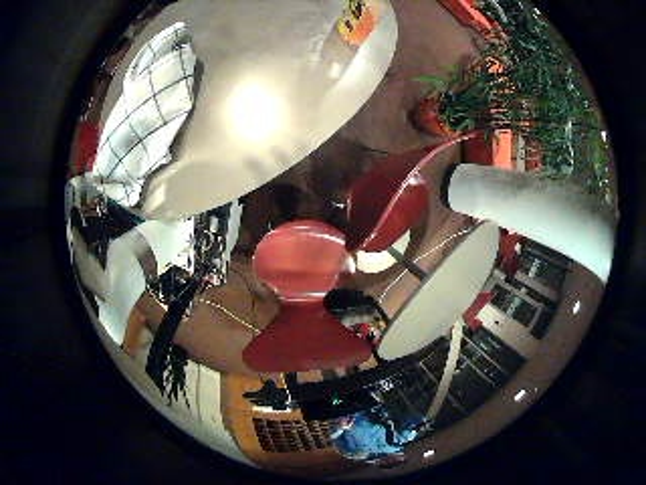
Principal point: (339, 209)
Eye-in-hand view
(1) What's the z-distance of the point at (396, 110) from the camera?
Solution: Estimated at 1.071 m.
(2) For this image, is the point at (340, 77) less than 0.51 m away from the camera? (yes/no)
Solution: yes
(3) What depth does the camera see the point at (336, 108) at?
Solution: 0.220 m from the camera.
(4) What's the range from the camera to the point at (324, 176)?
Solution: The camera is 1.024 m from the point at (324, 176).
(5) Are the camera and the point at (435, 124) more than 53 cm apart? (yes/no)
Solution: yes
